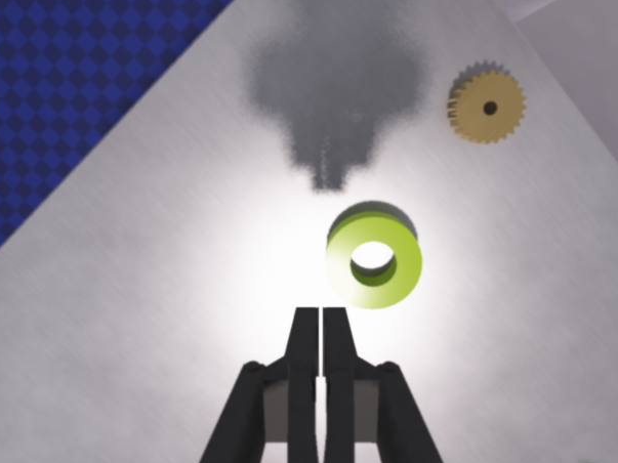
Find the real distance, not the image one, between the spot at pixel x=12, y=207 and the gear seen at x=497, y=108. (Unit: cm) Return JSON.
=> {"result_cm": 147.6}
Find the real distance, not the image one, between the spot at pixel x=522, y=256 and the spot at pixel x=27, y=1. (Unit: cm) Return JSON.
=> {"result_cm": 142.2}
Find the real distance, not the image one, between the spot at pixel x=573, y=362 and the spot at pixel x=347, y=233. (Unit: cm) Return JSON.
=> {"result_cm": 20.2}
Find the real distance, not the image one, between the spot at pixel x=86, y=220 and the spot at pixel x=337, y=110. (Unit: cm) Return JSON.
=> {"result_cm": 19.7}
Need the farther of the spot at pixel x=12, y=207 and the spot at pixel x=347, y=233 from the camera. Return JSON.
=> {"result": "spot at pixel x=12, y=207"}
From this vantage point, how far off is the spot at pixel x=27, y=1 in cm? Return JSON.
=> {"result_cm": 115.3}
In this picture, how far from the camera is the gear seen at x=497, y=108 in cm? Return JSON.
=> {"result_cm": 25.3}
